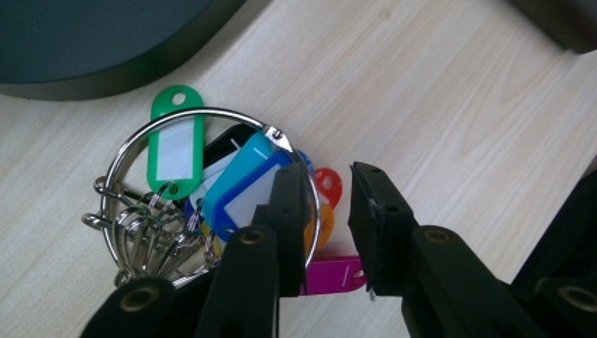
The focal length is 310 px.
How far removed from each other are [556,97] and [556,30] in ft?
0.122

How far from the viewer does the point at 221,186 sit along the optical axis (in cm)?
11.8

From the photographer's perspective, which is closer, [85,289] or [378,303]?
[85,289]

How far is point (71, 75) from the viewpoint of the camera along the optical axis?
0.312 ft

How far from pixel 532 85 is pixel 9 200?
258mm

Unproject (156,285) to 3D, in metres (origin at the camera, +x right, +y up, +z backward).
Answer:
(-0.026, -0.021, -0.055)

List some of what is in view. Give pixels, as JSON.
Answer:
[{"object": "large steel ring", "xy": [317, 207]}]

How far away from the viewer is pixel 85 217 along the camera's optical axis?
0.122 m

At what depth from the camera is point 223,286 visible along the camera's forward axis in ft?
0.172

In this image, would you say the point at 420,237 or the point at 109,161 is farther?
the point at 109,161

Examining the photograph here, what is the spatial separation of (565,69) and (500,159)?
0.228 ft

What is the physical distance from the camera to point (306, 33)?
0.142 m

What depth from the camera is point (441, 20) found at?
159 millimetres

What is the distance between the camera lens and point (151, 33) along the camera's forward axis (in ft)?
0.331

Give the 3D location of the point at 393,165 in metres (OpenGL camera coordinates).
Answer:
(0.048, 0.002, -0.154)

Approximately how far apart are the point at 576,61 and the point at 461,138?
0.092 m

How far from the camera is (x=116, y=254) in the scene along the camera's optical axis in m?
0.107

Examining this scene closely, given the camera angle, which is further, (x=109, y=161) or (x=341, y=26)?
(x=341, y=26)
